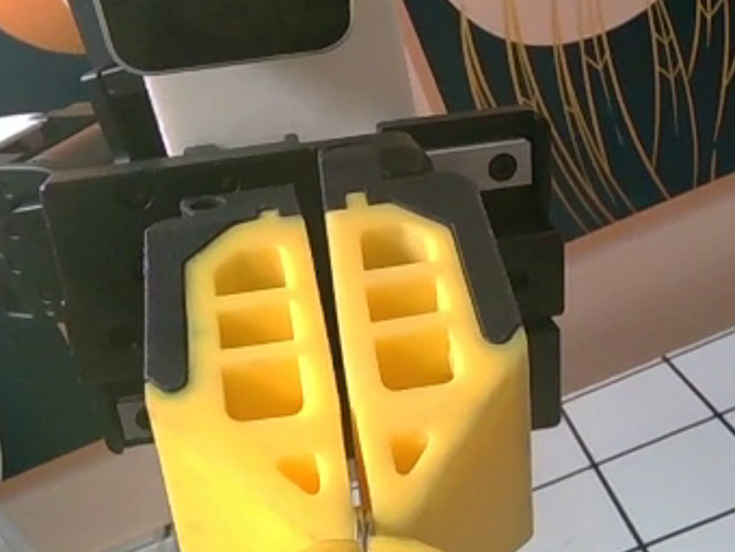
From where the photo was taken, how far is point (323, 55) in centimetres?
15.7

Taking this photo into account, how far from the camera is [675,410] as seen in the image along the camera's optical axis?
2.222 ft

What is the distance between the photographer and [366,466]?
0.102 meters

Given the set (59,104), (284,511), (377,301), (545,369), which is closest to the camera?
(284,511)

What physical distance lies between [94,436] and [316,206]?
2.325 ft

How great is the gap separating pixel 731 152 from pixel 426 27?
294mm

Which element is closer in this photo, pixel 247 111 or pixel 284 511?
pixel 284 511

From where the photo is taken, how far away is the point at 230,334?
0.123 meters

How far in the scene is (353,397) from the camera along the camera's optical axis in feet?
0.359

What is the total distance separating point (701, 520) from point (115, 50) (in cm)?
53.4

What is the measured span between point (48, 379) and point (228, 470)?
73.4 cm

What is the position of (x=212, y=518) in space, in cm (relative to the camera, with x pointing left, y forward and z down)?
(2.0, 10.8, 3.1)

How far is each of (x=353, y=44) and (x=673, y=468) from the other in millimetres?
542

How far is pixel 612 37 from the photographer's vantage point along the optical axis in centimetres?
72.1

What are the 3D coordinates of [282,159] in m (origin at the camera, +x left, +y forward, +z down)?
(0.016, 0.157, -0.021)

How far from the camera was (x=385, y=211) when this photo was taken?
5.36 inches

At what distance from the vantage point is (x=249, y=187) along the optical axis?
0.158 meters

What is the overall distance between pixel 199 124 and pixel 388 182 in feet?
0.142

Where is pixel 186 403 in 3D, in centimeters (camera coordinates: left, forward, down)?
(2.3, 11.1, 1.7)

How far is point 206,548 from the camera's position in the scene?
110 millimetres

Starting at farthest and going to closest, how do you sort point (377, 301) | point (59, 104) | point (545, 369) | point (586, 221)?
point (586, 221), point (59, 104), point (545, 369), point (377, 301)

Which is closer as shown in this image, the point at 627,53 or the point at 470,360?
the point at 470,360

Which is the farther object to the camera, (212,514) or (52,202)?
(52,202)
